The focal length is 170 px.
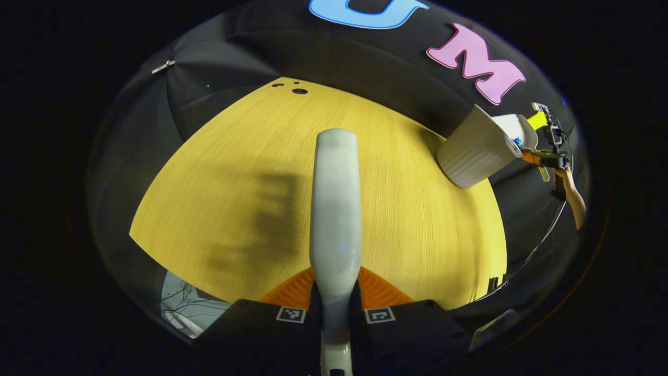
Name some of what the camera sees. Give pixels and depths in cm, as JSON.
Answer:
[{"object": "light wooden desktop", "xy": [407, 219], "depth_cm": 27.7}, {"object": "broom", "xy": [335, 209], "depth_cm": 10.9}, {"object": "white ribbed garbage bin", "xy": [472, 154], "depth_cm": 30.6}]

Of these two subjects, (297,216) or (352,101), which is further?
(352,101)

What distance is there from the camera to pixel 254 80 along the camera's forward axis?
1.370 ft

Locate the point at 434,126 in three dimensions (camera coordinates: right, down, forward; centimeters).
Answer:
(39.0, -28.8, 52.0)

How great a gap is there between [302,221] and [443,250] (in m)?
0.28

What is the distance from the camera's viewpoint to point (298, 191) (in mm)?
247

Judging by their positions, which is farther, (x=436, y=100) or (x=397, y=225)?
(x=436, y=100)

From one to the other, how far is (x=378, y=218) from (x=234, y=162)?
0.863ft

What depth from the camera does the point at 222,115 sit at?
0.29m

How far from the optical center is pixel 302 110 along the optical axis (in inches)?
14.39

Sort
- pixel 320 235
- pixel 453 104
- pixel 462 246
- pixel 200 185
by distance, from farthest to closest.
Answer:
1. pixel 453 104
2. pixel 462 246
3. pixel 200 185
4. pixel 320 235

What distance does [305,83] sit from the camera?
0.45m

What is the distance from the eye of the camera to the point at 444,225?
11.65 inches

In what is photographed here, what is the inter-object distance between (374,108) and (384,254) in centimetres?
49.0

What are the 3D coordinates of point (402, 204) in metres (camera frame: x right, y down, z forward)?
(0.126, 0.028, 0.292)

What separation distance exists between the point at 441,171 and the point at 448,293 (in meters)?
0.36

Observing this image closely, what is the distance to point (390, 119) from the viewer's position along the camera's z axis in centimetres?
46.6

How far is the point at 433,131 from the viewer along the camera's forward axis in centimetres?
54.3
